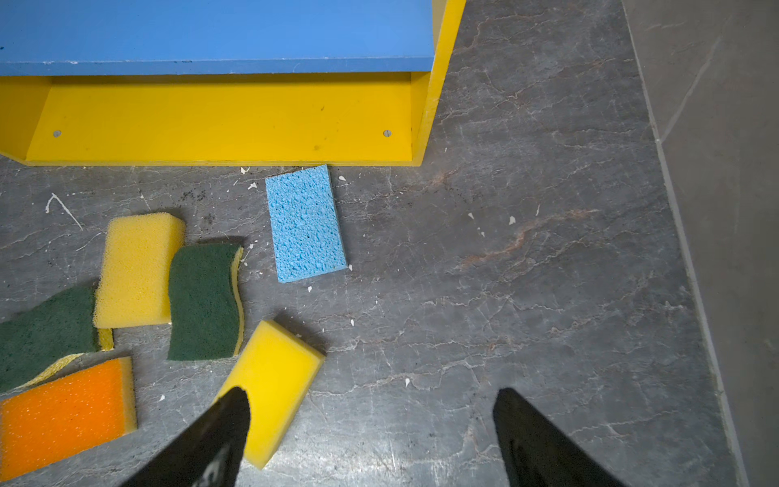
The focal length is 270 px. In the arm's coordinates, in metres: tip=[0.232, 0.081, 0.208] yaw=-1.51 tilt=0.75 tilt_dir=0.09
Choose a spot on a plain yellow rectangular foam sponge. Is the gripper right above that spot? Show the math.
Plain yellow rectangular foam sponge: at (277, 367)
Going straight down, the gripper lands at: (374, 352)
Gap right in the image ≈ -0.093 m
Gap up in the image ≈ -0.010 m
Image right, in the arm's axes = (cos(yaw), sin(yaw)) = (cos(-1.51), sin(-1.51)) = (0.061, -0.998)
Image up, in the arm's axes = (-sin(yaw), cos(yaw)) = (0.998, 0.061)
Move = gap right · image right + gap up · image up = -0.093 · (0.061, -0.998) + (-0.010) · (0.998, 0.061) = (-0.016, 0.092) m
New position = tip + move = (0.232, 0.081) + (-0.016, 0.092) = (0.216, 0.173) m
Distance to move = √((-0.016)² + 0.092²) = 0.093 m
Lined up (within 0.02 m)? 0.093 ≥ 0.02, so no
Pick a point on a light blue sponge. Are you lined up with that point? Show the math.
Light blue sponge: at (301, 205)
Going straight down, the gripper lands at: (374, 352)
Gap right in the image ≈ -0.084 m
Gap up in the image ≈ 0.151 m
Image right, in the arm's axes = (cos(yaw), sin(yaw)) = (cos(-1.51), sin(-1.51)) = (0.061, -0.998)
Image up, in the arm's axes = (-sin(yaw), cos(yaw)) = (0.998, 0.061)
Move = gap right · image right + gap up · image up = -0.084 · (0.061, -0.998) + 0.151 · (0.998, 0.061) = (0.146, 0.093) m
New position = tip + move = (0.232, 0.081) + (0.146, 0.093) = (0.378, 0.174) m
Distance to move = √(0.146² + 0.093²) = 0.173 m
Lined up (within 0.02 m)? 0.173 ≥ 0.02, so no
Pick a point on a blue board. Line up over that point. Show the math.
Blue board: at (61, 37)
Going straight down, the gripper lands at: (374, 352)
Gap right in the image ≈ -0.245 m
Gap up in the image ≈ 0.232 m
Image right, in the arm's axes = (cos(yaw), sin(yaw)) = (cos(-1.51), sin(-1.51)) = (0.061, -0.998)
Image up, in the arm's axes = (-sin(yaw), cos(yaw)) = (0.998, 0.061)
Move = gap right · image right + gap up · image up = -0.245 · (0.061, -0.998) + 0.232 · (0.998, 0.061) = (0.217, 0.259) m
New position = tip + move = (0.232, 0.081) + (0.217, 0.259) = (0.449, 0.340) m
Distance to move = √(0.217² + 0.259²) = 0.338 m
Lined up already (within 0.02 m)? 0.338 ≥ 0.02, so no
